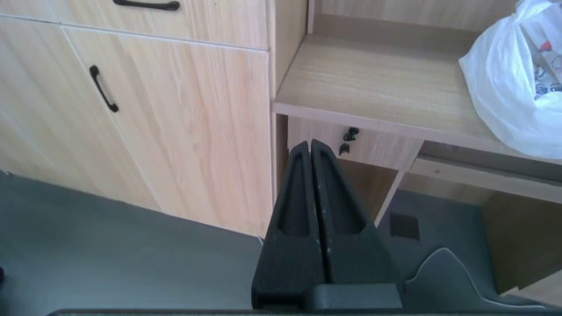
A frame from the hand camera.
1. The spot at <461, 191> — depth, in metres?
Somewhere near 1.165 metres.
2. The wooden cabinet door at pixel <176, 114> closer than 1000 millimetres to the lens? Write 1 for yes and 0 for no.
1
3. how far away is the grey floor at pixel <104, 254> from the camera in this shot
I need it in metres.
The depth is 1.007 metres.
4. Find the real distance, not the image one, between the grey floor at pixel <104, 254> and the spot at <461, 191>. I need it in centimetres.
It comes to 134.5 centimetres.
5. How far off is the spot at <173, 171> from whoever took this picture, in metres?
0.828 metres.
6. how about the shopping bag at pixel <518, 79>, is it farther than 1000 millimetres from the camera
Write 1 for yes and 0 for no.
0
